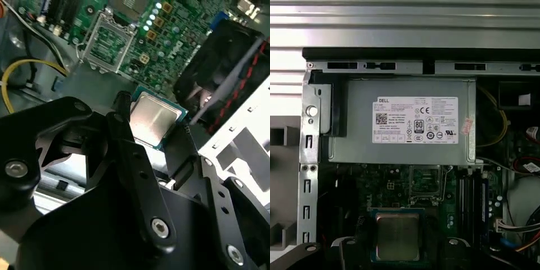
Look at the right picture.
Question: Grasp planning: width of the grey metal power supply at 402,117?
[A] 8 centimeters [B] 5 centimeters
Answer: A

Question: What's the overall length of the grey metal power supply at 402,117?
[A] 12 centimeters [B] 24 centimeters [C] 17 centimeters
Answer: A

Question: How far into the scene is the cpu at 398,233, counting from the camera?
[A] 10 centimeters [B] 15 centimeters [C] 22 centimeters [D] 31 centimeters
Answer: B

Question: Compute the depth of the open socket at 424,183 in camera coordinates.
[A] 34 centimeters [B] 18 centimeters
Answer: A

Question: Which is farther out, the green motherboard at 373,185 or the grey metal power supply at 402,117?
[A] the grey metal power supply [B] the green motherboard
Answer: B

